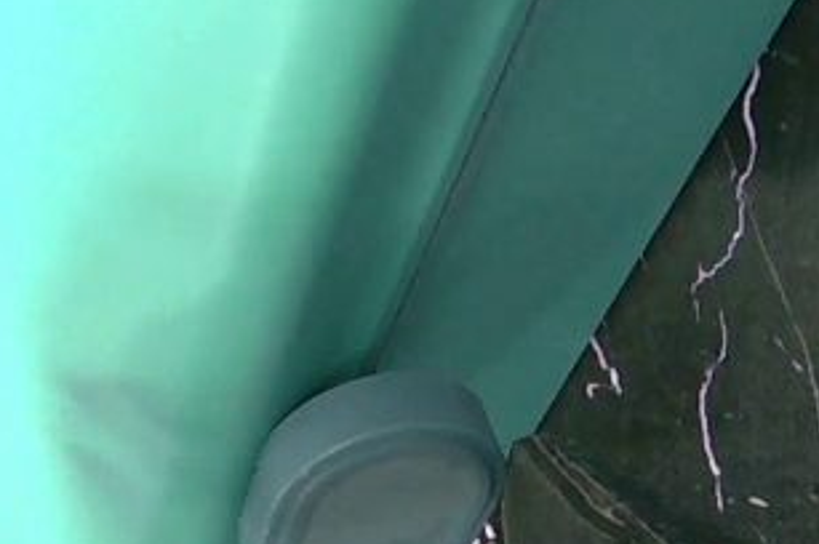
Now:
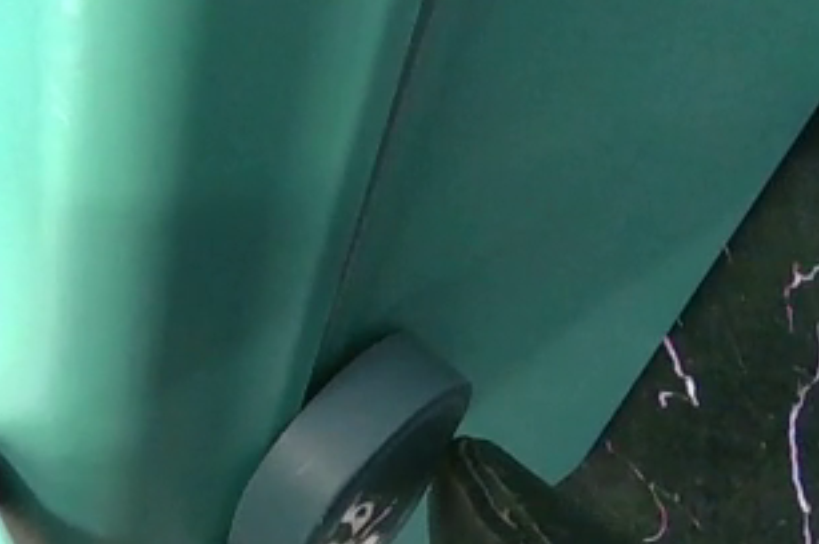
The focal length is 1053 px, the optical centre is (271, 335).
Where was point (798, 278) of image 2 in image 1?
[702, 275]
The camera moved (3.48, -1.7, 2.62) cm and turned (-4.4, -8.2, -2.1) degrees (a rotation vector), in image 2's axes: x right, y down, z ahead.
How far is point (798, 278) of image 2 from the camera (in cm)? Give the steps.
Match in image 1: (702, 275)
Lens distortion: small
With the camera's turn undone = (702, 275) rotated by (4.4, 8.2, 2.1) degrees = (898, 206)
Shift in x = 898 - 798 = 100 px
Pixels from centre = 898 - 271 = 627 px
Depth = (focal length * move right - pixels from centre * move ahead) / shift = (1053 * 3.48 - 627 * 2.62) / 100 = (3664.44 - 1642.74) / 100 = 2021.7 / 100 = 20.2 cm
